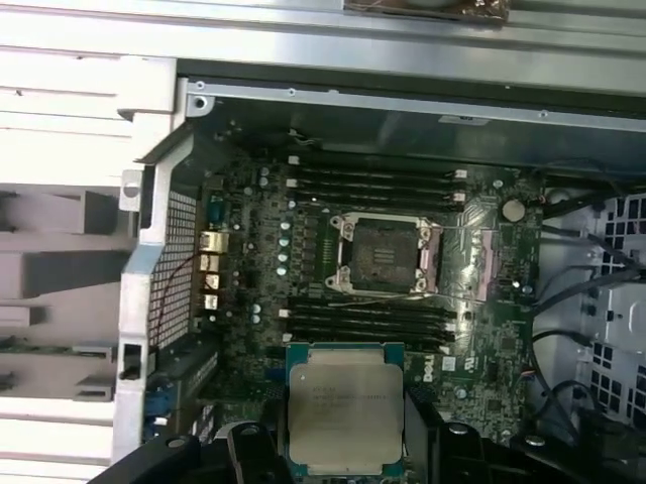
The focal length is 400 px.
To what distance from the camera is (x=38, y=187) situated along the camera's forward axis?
15.14 inches

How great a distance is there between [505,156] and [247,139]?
22.0cm

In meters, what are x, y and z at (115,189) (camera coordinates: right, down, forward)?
(-0.199, -0.057, 0.384)

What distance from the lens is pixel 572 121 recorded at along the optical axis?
21.9cm

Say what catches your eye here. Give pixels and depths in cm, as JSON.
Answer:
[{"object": "cpu", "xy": [345, 407], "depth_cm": 14.9}, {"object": "socket", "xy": [386, 255], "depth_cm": 36.7}, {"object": "motherboard", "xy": [253, 273], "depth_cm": 37.1}]

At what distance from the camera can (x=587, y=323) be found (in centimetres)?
38.3

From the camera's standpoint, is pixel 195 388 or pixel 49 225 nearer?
pixel 195 388

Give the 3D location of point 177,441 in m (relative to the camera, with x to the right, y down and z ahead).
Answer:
(-0.037, 0.050, 0.103)

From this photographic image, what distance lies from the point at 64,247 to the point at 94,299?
0.06 m

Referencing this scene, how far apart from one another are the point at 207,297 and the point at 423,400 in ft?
0.85

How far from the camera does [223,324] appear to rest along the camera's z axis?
1.221 feet

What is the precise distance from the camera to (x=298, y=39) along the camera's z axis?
15.17 inches

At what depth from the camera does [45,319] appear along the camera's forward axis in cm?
38.3

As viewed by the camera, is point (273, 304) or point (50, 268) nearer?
point (50, 268)

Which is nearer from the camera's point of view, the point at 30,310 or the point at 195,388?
the point at 195,388

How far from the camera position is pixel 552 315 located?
1.251ft

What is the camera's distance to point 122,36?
1.266ft

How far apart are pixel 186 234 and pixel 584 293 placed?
1.218ft
